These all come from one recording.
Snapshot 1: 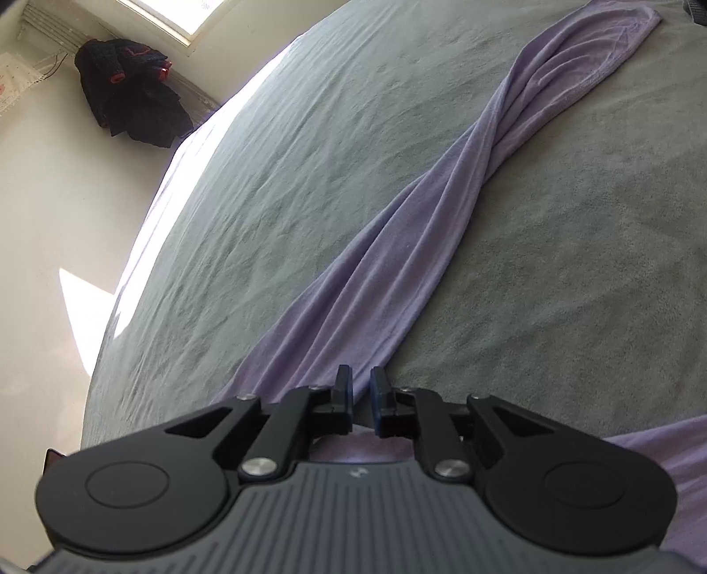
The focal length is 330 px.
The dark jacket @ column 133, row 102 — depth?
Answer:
1.548 metres
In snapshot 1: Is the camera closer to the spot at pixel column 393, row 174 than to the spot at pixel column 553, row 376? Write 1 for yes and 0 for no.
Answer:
0
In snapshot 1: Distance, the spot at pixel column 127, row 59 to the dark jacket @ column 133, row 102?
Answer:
0.349 metres
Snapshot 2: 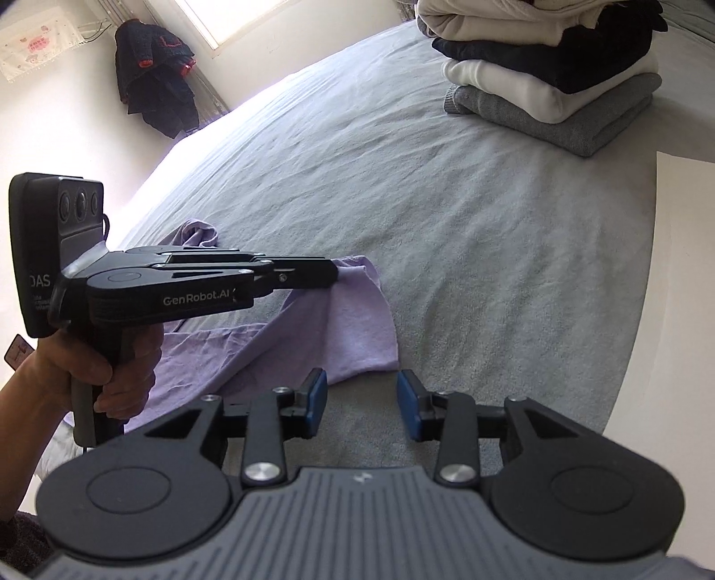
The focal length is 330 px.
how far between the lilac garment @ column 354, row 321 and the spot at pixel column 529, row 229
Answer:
0.118 metres
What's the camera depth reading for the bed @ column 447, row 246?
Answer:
0.201 metres
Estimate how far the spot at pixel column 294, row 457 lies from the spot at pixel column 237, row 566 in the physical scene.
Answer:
0.137 metres
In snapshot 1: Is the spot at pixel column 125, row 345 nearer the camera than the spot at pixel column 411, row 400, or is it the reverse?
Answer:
the spot at pixel column 411, row 400
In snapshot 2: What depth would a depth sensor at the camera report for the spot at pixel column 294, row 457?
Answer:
0.161 metres
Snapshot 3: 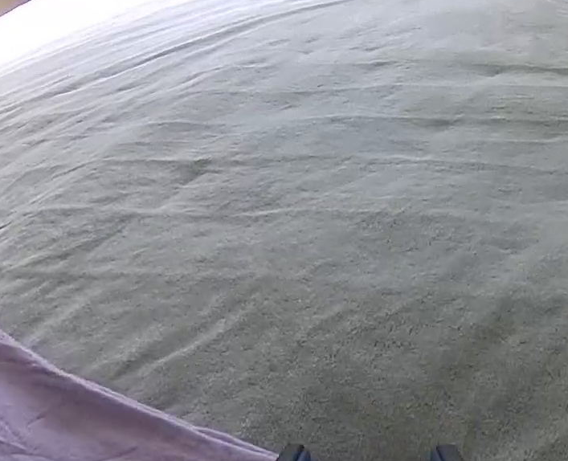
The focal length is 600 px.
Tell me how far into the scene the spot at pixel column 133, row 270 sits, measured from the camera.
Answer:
0.267 metres
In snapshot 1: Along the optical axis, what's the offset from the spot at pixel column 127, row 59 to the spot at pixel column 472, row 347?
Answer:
-1.218 metres
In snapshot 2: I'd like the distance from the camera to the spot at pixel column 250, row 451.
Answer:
0.062 metres
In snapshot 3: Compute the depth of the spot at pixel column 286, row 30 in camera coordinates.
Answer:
0.623 metres
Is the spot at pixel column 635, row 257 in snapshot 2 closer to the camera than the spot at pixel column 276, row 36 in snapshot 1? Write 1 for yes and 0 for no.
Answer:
1
